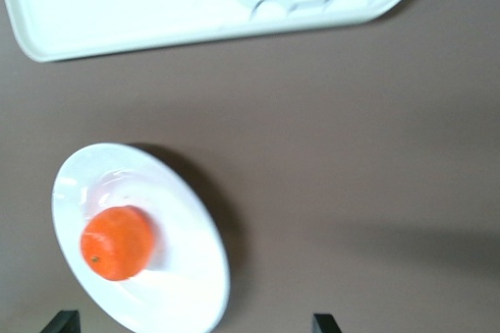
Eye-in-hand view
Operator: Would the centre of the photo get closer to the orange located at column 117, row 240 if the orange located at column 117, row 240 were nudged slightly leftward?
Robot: No.
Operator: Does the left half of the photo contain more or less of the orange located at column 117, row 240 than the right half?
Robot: More.
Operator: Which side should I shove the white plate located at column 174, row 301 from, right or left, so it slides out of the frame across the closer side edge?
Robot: Right.
